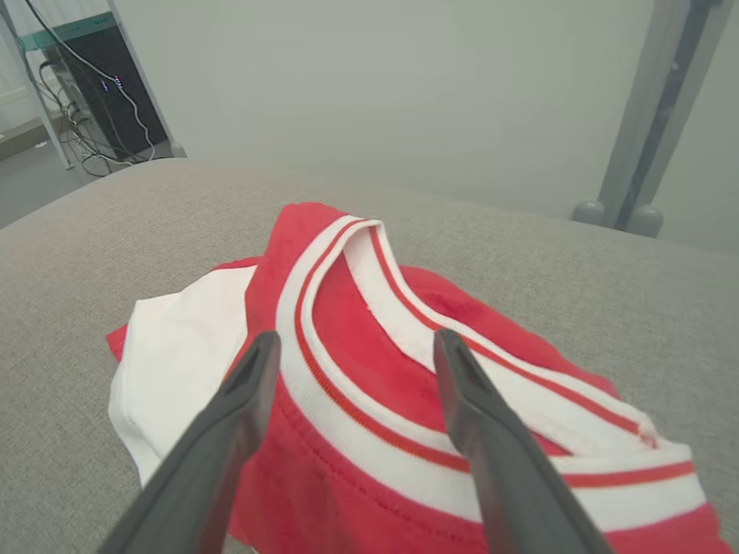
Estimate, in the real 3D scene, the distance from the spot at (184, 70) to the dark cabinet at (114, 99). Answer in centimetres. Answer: 98.7
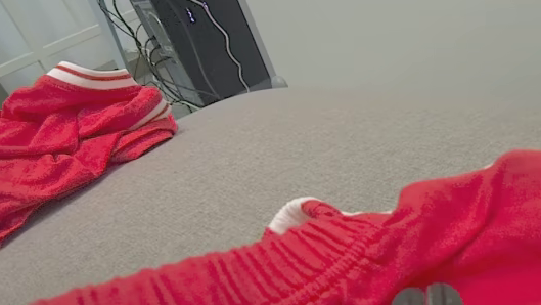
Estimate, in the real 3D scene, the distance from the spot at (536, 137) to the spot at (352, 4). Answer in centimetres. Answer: 59.1
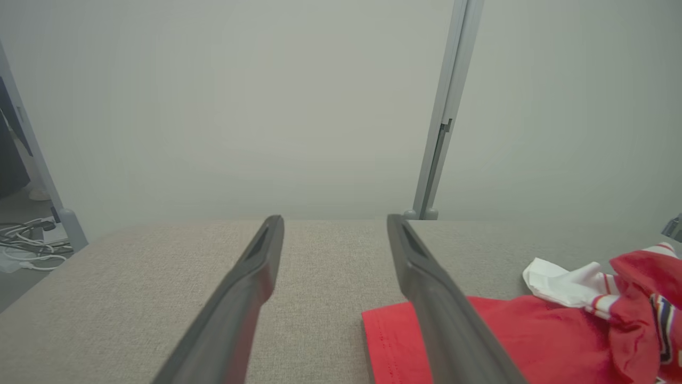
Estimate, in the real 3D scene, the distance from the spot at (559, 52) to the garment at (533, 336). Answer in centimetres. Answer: 74.0
